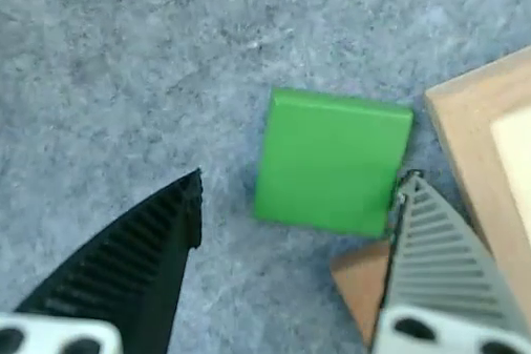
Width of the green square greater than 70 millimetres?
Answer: No
